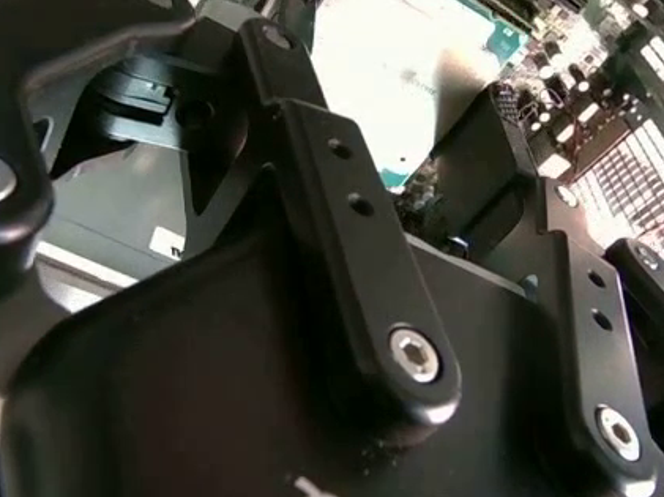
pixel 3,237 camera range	6.3 cm
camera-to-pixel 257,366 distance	7.0 cm
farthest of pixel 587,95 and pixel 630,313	Pixel 587,95
